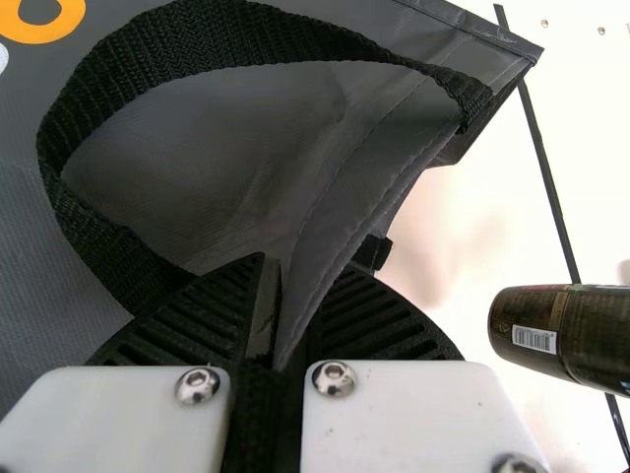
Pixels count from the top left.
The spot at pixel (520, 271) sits 43.0 cm from the camera.
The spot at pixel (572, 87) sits 53.9 cm from the camera.
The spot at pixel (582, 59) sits 56.0 cm from the camera.
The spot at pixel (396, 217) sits 38.0 cm from the camera.
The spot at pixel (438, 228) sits 39.8 cm from the camera.
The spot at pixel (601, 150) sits 53.5 cm from the camera.
